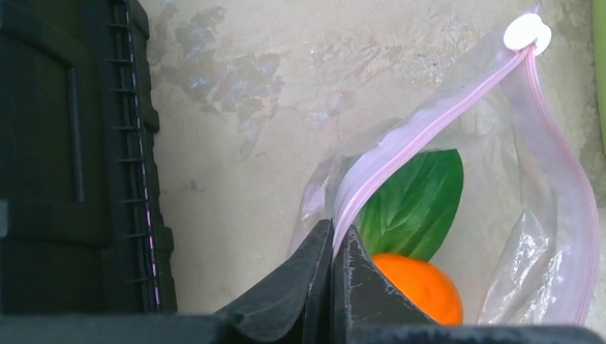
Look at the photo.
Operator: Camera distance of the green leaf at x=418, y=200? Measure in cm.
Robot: 31.6 centimeters
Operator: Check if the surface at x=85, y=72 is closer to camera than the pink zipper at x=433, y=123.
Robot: No
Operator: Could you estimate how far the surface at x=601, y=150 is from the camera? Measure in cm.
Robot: 41.2 centimeters
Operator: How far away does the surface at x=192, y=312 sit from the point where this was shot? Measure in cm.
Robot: 42.7 centimeters
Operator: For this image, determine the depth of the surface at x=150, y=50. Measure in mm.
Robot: 488 millimeters
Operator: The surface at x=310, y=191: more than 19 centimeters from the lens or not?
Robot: Yes
